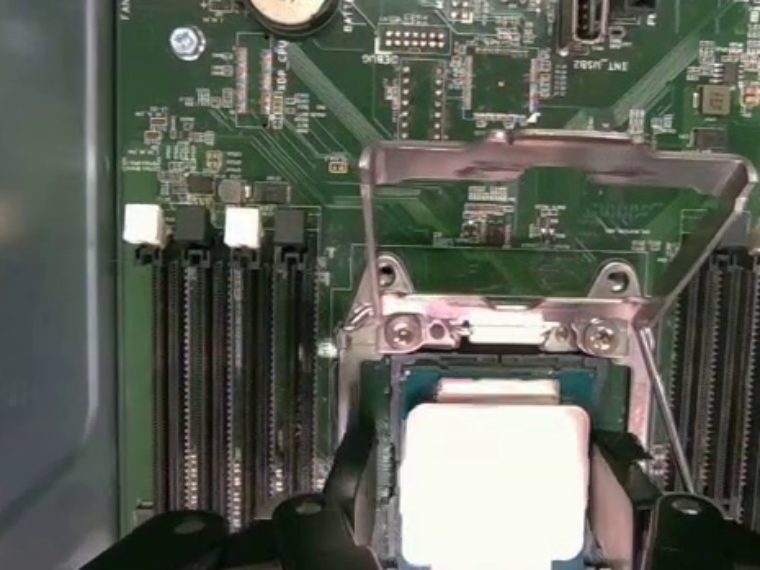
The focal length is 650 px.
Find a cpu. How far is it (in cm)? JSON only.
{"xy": [494, 482], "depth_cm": 14.8}
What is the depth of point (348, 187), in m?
0.15
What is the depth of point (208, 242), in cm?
13.9
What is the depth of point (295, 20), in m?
0.14
